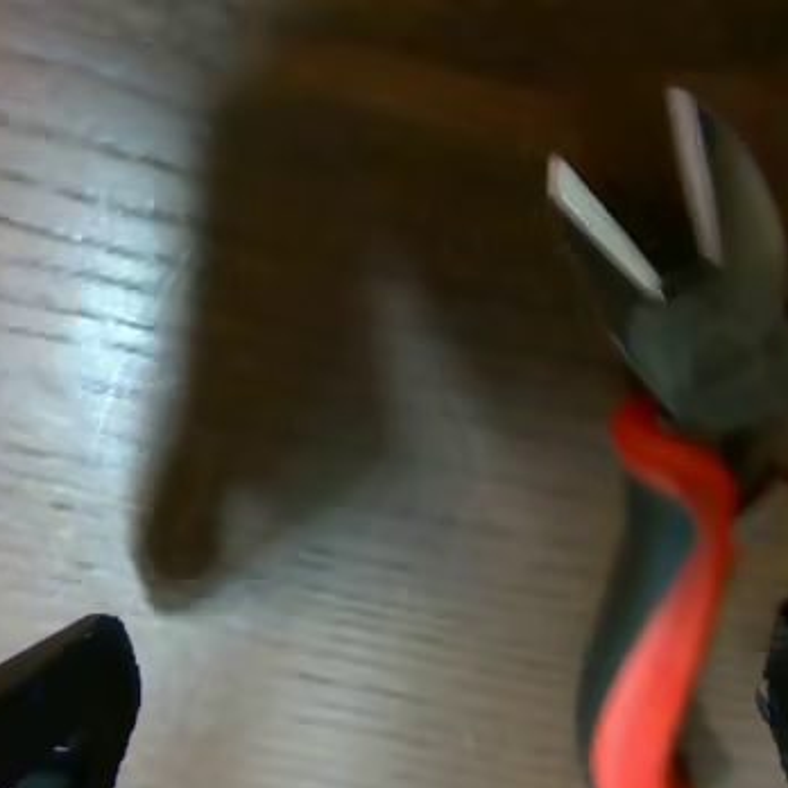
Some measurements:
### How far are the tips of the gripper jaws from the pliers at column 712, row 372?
~2.1 inches.

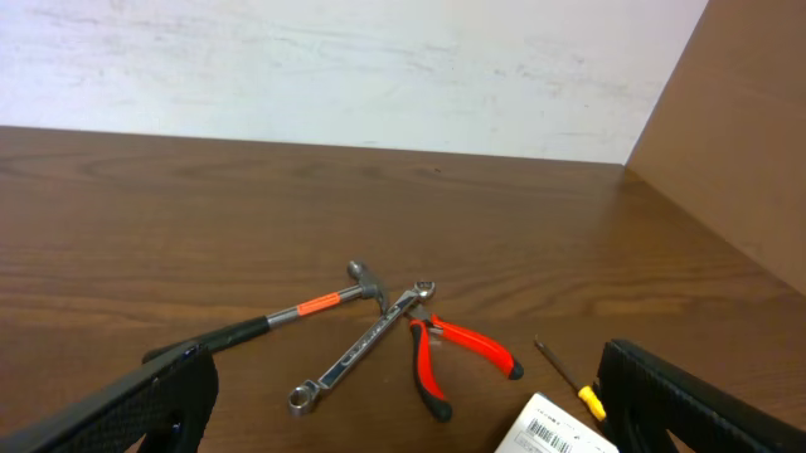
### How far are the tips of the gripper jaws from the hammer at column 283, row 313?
~9.4 inches.

